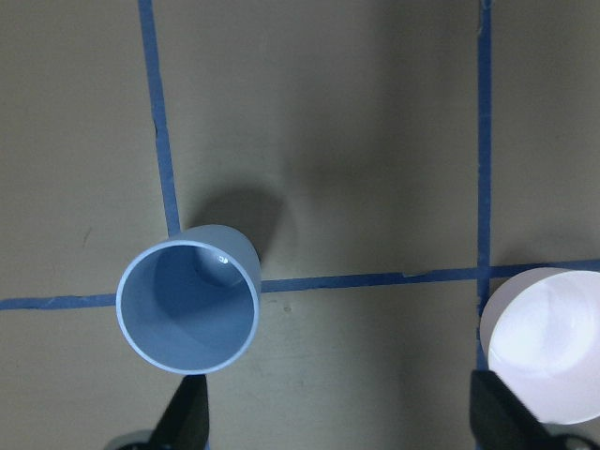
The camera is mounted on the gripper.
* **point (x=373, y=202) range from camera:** 0.337 m
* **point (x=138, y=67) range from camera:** 0.316 m
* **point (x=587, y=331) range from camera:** 0.348 m
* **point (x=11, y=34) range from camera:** 0.311 m
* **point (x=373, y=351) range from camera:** 0.361 m
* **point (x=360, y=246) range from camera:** 0.343 m
